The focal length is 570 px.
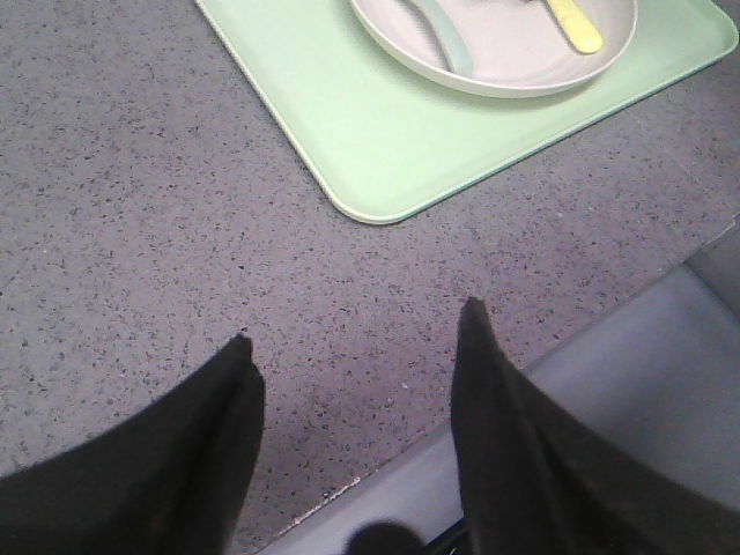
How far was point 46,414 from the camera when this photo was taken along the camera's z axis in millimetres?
278

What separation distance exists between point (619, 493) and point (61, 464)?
68 millimetres

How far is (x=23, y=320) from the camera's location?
0.297m

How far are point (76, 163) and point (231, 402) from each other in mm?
298

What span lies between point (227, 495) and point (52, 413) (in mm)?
225

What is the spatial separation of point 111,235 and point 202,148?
7.8cm

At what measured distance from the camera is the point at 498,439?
0.317ft

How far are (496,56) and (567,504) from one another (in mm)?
396

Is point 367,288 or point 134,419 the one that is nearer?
point 134,419

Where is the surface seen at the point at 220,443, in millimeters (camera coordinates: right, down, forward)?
(-25, 32, 94)

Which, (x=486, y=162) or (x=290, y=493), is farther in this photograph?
(x=486, y=162)

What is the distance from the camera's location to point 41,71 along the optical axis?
0.373 metres

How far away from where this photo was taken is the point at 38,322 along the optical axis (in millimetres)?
298

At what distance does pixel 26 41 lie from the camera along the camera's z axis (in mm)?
383

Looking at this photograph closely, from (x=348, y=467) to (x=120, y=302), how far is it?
149 mm

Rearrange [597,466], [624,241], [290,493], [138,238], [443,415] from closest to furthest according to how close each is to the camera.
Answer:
[597,466]
[290,493]
[443,415]
[138,238]
[624,241]

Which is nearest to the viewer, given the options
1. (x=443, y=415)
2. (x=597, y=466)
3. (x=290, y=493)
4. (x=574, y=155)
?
(x=597, y=466)

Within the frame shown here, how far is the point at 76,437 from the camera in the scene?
10.79 inches

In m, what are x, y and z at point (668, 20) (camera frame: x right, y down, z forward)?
(0.243, -0.189, 0.467)

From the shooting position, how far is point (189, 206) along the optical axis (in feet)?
1.113

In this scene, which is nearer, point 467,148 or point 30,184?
point 30,184

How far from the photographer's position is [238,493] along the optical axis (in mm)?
105

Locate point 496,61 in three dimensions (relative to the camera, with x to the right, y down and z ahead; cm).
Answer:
(9.2, -13.9, 41.8)
